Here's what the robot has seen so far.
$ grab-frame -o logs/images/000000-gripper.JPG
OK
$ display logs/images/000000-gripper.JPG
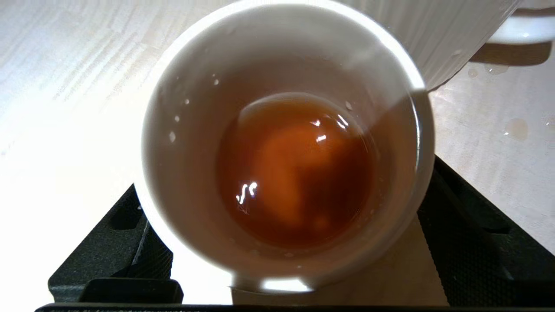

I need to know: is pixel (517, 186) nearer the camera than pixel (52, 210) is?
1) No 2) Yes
2) Yes
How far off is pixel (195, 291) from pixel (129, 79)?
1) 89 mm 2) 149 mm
2) 149 mm
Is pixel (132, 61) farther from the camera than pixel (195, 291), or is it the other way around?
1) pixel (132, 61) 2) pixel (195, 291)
1) pixel (132, 61)
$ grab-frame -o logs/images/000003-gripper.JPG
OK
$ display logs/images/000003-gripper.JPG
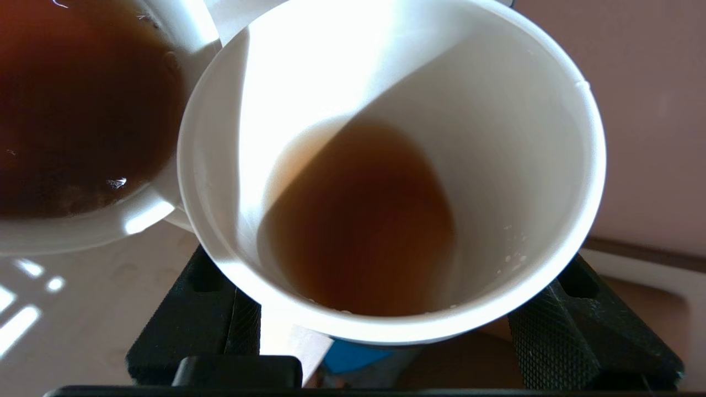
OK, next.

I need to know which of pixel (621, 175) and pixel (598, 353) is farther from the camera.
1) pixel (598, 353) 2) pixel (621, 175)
2) pixel (621, 175)
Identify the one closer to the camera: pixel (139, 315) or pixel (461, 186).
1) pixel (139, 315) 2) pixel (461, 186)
2) pixel (461, 186)
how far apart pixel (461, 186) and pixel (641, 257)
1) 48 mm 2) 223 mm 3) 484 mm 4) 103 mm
3) 484 mm
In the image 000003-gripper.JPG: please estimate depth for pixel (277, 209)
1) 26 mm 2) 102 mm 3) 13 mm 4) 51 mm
2) 102 mm
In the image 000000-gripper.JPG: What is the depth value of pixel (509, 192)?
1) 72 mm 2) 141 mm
2) 141 mm
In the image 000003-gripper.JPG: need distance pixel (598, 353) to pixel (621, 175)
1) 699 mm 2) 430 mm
2) 430 mm
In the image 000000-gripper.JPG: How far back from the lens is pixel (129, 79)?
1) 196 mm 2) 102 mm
1) 196 mm
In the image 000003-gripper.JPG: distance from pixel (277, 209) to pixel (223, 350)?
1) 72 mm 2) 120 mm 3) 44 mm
3) 44 mm
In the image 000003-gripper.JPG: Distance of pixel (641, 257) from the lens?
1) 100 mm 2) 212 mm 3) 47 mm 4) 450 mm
4) 450 mm
